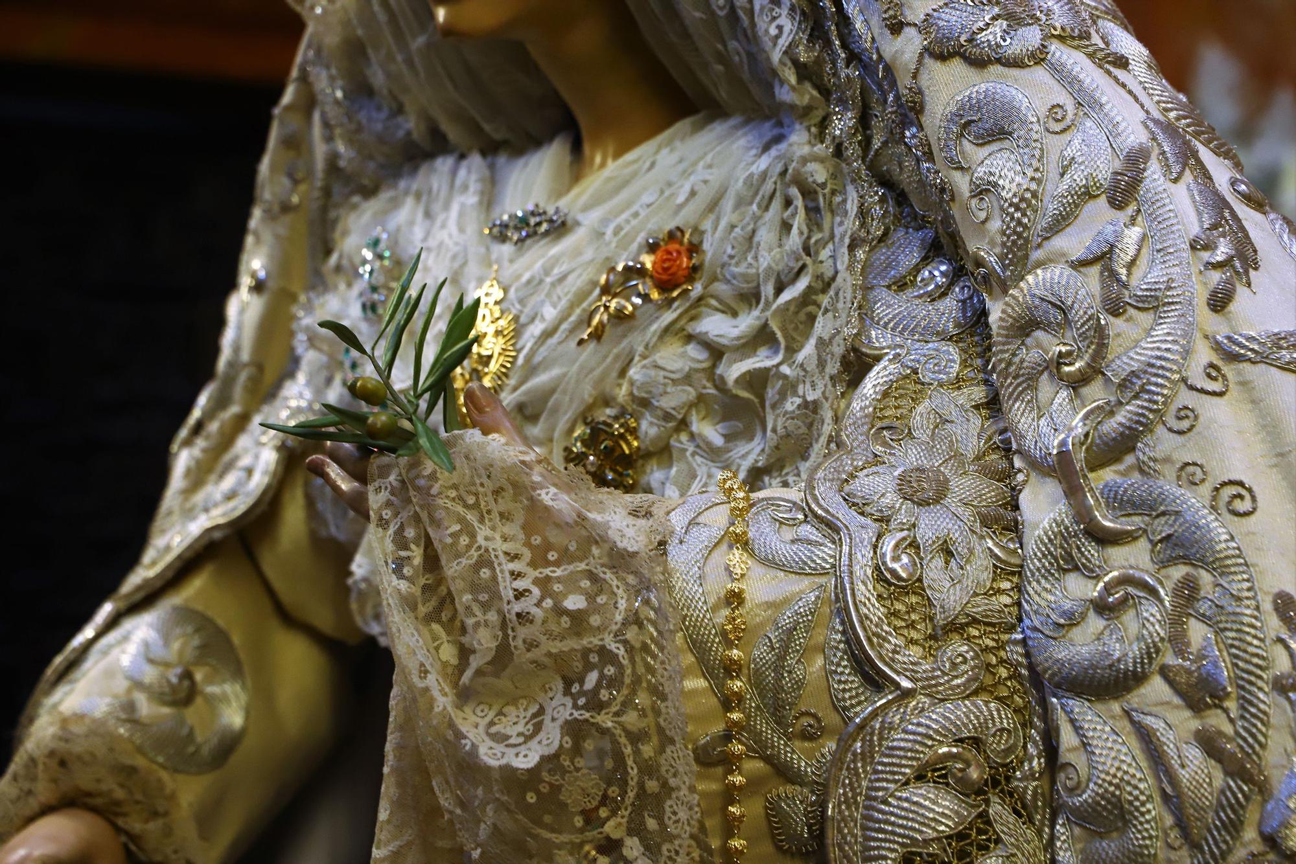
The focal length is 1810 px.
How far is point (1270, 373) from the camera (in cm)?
64.8
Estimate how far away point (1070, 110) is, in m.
0.720
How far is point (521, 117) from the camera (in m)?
1.027
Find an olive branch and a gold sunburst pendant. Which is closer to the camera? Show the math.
Olive branch: pixel (390, 399), depth ≈ 71.6 cm
Gold sunburst pendant: pixel (488, 343), depth ≈ 90.4 cm
Comparison: 71.6 < 90.4
Answer: olive branch
